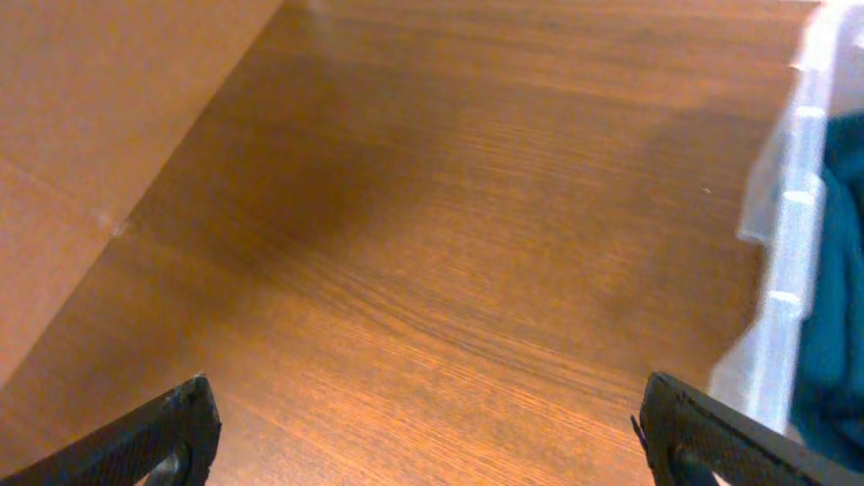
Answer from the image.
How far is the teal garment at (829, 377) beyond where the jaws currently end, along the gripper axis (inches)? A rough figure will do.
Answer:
3 inches
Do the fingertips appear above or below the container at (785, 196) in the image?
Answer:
Below
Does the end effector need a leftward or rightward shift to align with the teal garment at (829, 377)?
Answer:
Right
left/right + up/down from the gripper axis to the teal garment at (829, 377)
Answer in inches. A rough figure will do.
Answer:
7 inches right and 3 inches down
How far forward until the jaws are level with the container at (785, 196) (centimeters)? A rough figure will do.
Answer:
12 centimeters
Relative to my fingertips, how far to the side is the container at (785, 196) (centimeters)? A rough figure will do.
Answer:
16 centimeters right
